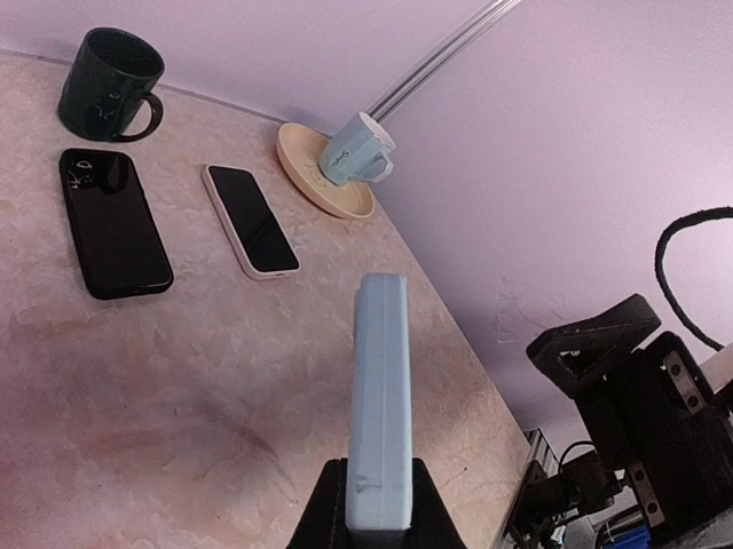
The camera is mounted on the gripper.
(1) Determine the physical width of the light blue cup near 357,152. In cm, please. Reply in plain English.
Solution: In reality, the light blue cup near 357,152 is 12.0 cm wide.
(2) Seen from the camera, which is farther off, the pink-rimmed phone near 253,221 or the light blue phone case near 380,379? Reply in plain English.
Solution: Given the pink-rimmed phone near 253,221 and the light blue phone case near 380,379, the farther one from the lens is the pink-rimmed phone.
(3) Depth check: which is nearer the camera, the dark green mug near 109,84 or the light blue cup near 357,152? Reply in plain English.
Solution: For the dark green mug near 109,84 versus the light blue cup near 357,152, closer to the camera is the dark green mug.
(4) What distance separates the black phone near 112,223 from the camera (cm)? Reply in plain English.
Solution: Measured from the camera, the black phone near 112,223 is 27.8 cm away.
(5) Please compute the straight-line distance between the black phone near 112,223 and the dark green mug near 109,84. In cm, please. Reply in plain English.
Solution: The vector from the black phone near 112,223 to the dark green mug near 109,84 has a length of 12.4 cm.
